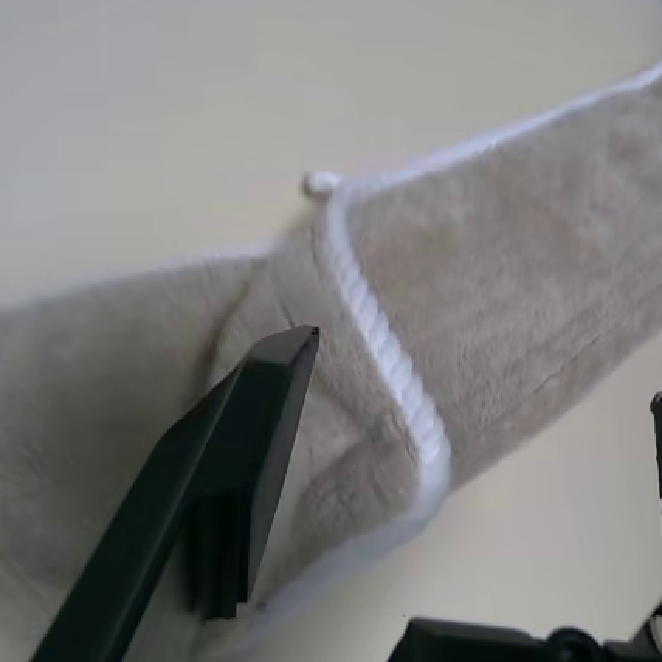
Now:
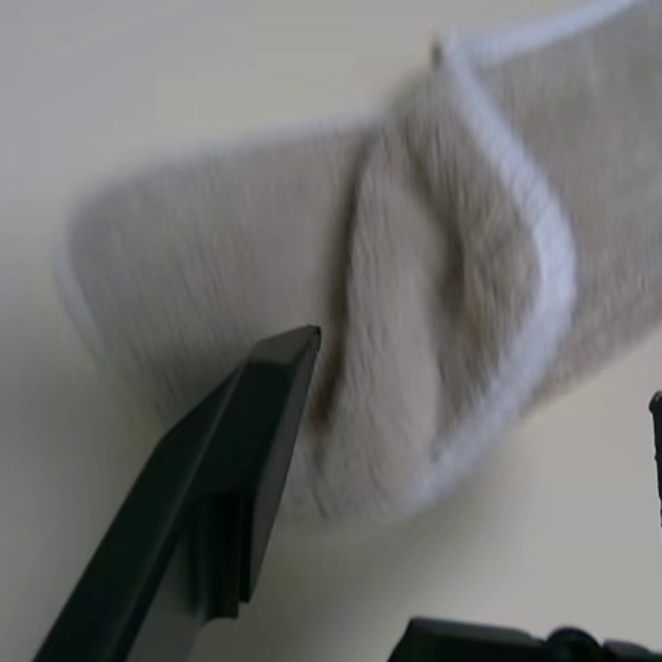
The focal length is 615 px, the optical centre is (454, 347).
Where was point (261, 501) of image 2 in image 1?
on the gripper
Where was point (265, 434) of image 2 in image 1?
on the gripper
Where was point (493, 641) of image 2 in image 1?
on the gripper
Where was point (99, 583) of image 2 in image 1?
on the gripper
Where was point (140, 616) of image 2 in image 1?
on the gripper
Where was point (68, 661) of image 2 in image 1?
on the gripper
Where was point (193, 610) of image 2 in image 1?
on the gripper
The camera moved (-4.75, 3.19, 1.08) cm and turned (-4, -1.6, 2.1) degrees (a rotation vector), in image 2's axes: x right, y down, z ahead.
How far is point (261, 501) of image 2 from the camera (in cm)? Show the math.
Same point in image 1: it moves with the camera, so can't triangulate
Depth by eye ≈ 8.4 cm
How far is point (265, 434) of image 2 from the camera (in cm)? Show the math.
Same point in image 1: it moves with the camera, so can't triangulate
Depth by eye ≈ 8.6 cm
